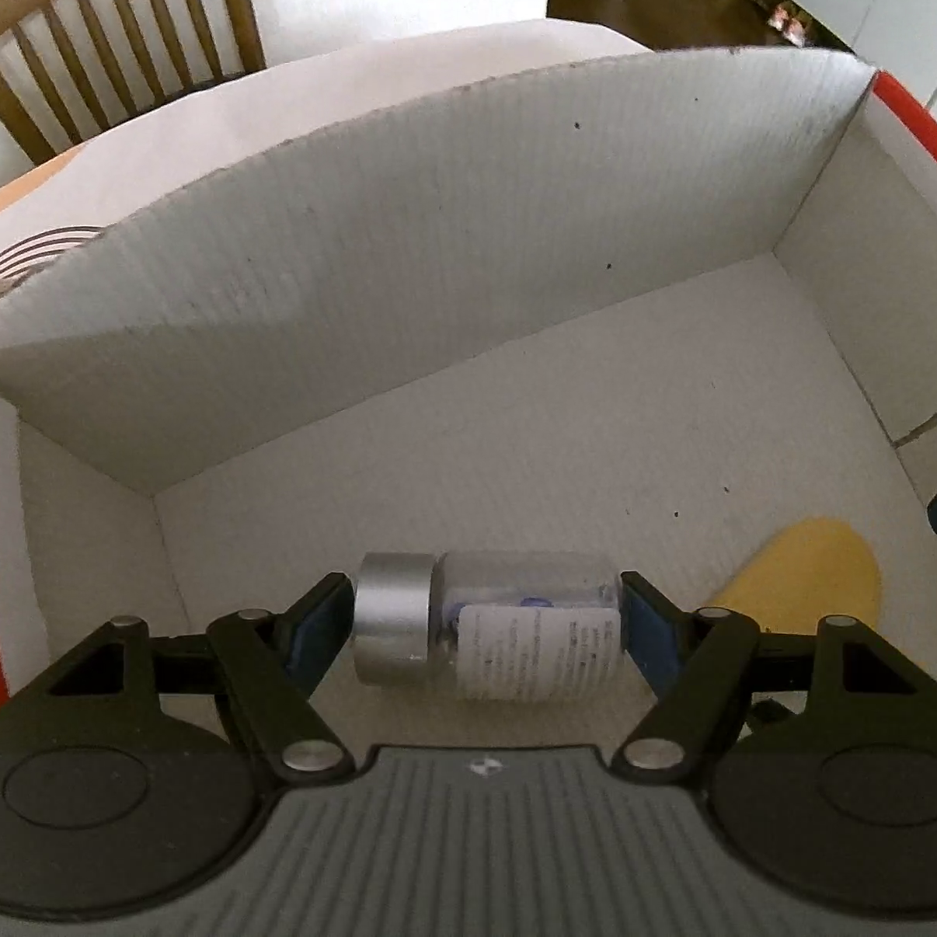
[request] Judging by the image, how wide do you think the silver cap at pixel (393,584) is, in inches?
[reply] About 0.7 in.
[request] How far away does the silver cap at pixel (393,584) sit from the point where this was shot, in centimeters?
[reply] About 13.2 cm.
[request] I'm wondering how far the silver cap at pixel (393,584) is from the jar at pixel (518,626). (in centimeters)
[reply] Looks like 3.1 cm.
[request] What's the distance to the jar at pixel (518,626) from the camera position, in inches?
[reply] 5.2 in from the camera.
